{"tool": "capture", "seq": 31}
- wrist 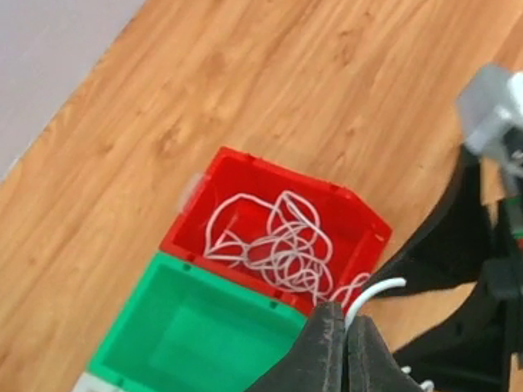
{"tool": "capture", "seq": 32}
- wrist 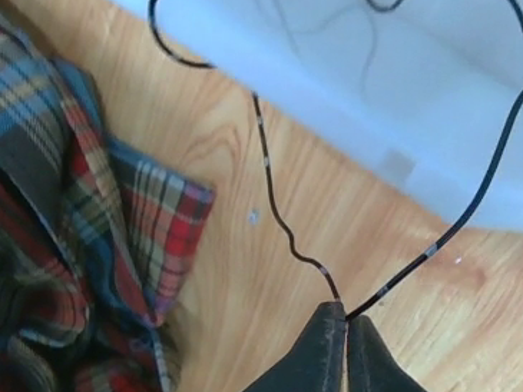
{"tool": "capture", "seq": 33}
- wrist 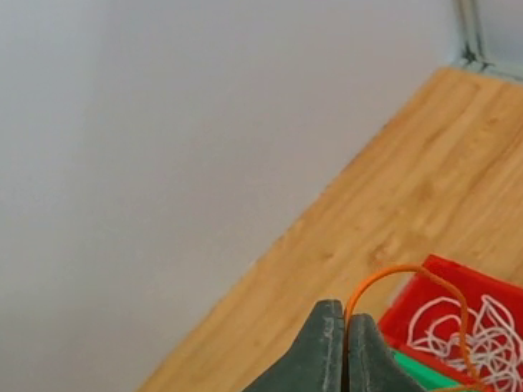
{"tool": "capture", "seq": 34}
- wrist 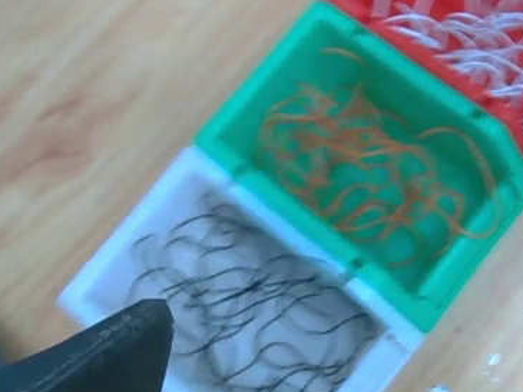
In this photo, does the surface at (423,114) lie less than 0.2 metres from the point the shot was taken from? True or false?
False.

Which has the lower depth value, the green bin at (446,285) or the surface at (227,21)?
The green bin at (446,285).

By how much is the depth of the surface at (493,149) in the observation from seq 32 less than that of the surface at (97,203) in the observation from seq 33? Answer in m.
0.552 metres.

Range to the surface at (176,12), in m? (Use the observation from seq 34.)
0.500 metres.

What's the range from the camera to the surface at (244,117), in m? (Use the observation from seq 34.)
0.393 metres.

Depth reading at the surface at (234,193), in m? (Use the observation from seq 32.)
0.256 metres.

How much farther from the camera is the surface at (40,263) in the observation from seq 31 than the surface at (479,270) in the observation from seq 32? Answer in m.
0.483 metres.

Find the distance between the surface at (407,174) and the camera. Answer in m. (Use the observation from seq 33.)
0.869 metres.

